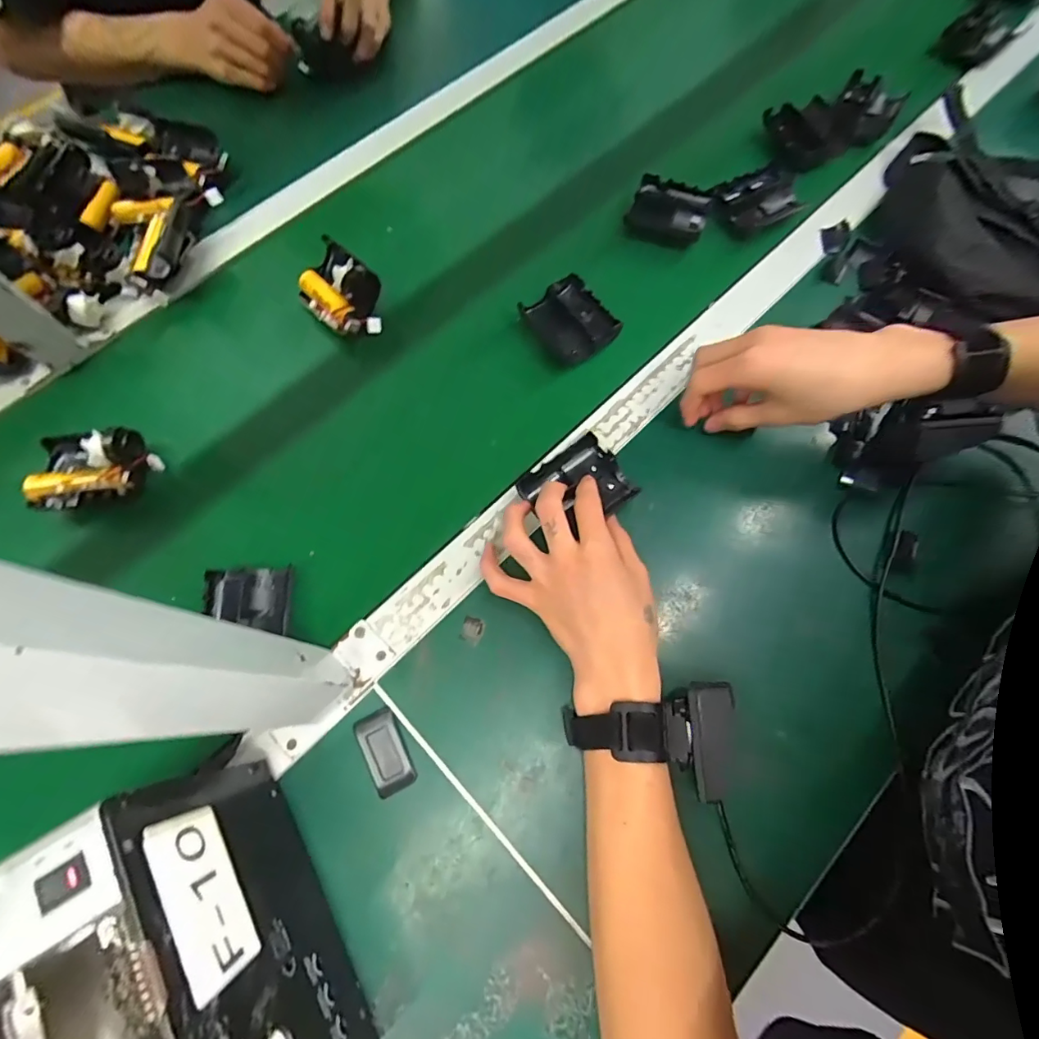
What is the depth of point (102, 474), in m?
0.405
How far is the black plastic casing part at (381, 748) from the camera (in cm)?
35.0
